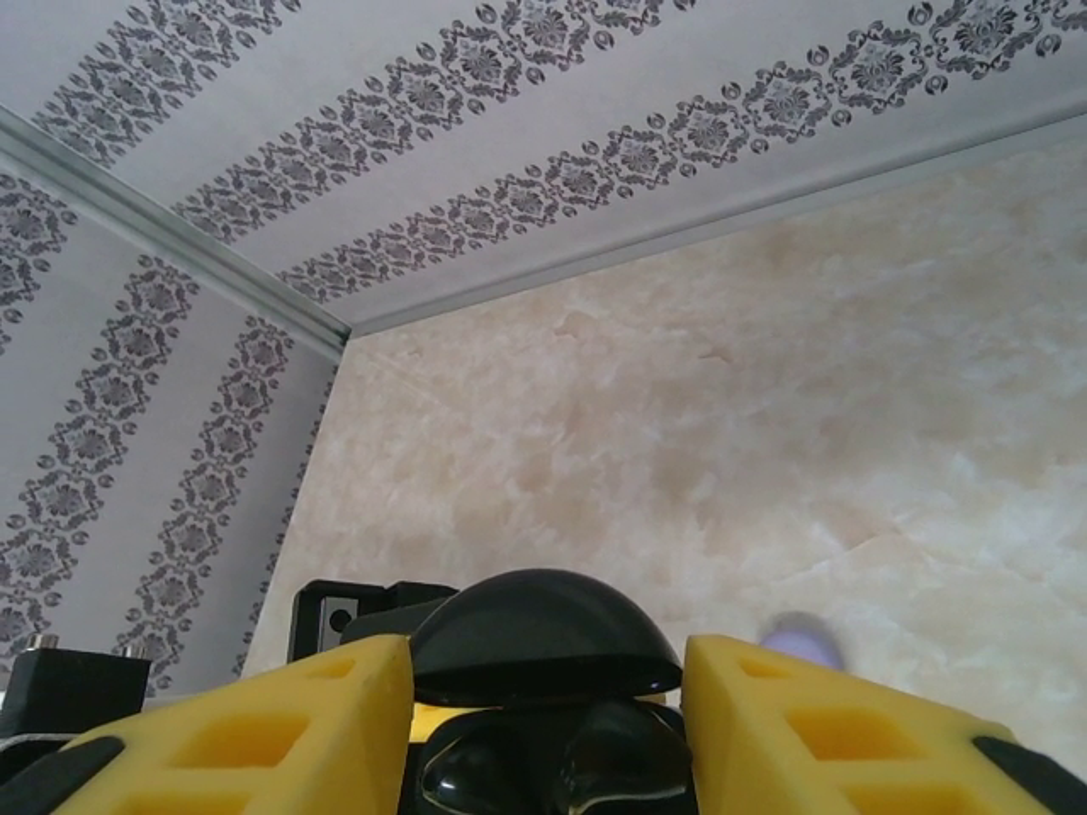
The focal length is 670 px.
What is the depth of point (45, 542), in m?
0.637
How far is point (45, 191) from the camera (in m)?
0.666
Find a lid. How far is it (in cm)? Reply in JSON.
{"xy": [534, 635], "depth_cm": 9.4}
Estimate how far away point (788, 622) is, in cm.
39.6
